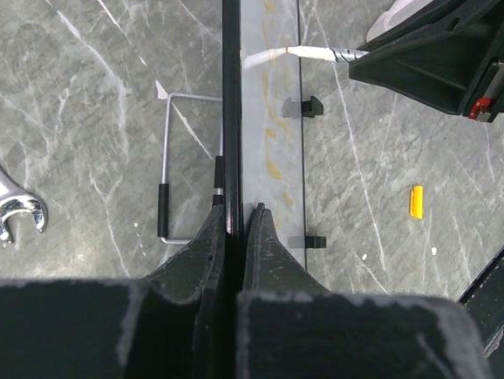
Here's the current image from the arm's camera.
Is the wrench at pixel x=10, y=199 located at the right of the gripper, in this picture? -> No.
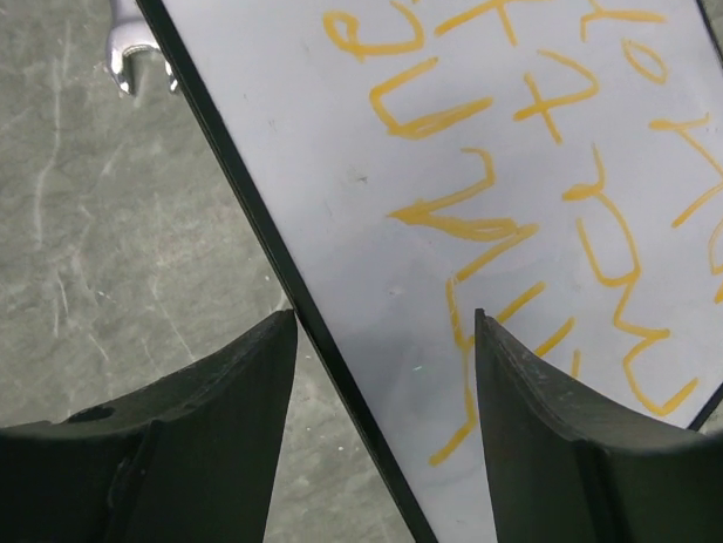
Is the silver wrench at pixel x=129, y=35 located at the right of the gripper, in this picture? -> No.
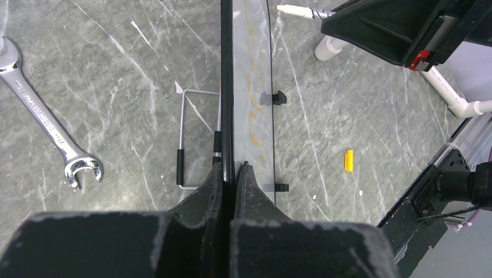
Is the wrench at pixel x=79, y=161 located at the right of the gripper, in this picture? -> No.
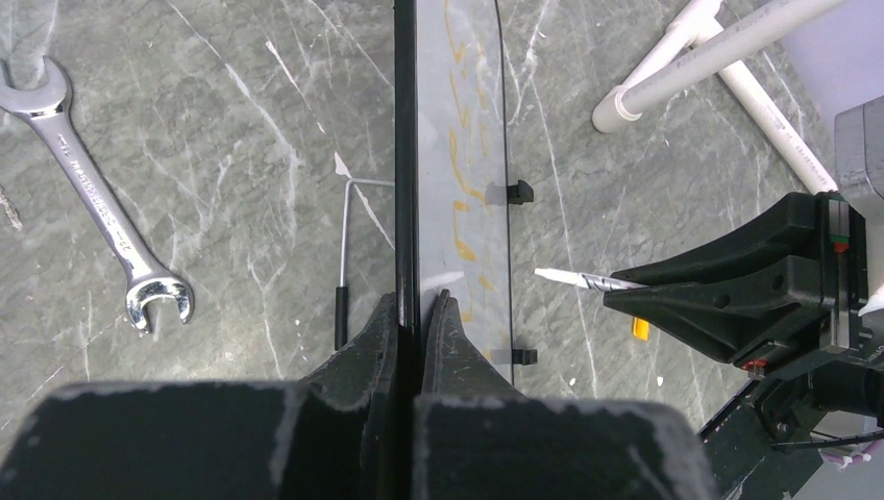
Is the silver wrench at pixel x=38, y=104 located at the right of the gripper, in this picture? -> No.
